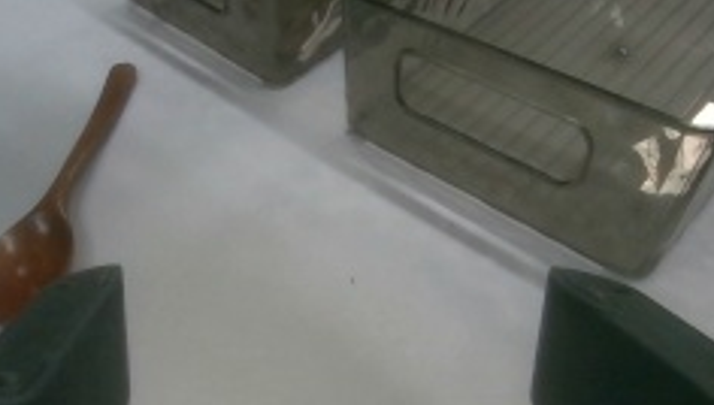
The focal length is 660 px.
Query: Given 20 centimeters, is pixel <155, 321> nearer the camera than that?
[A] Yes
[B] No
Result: B
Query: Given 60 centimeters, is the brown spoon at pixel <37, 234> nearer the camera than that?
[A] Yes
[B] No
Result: A
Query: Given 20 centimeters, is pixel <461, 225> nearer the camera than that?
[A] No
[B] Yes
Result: A
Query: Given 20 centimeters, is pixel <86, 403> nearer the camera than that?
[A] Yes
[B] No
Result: A
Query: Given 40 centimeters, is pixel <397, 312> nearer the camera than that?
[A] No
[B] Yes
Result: B
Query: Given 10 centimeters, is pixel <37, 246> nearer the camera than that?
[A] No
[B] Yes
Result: A
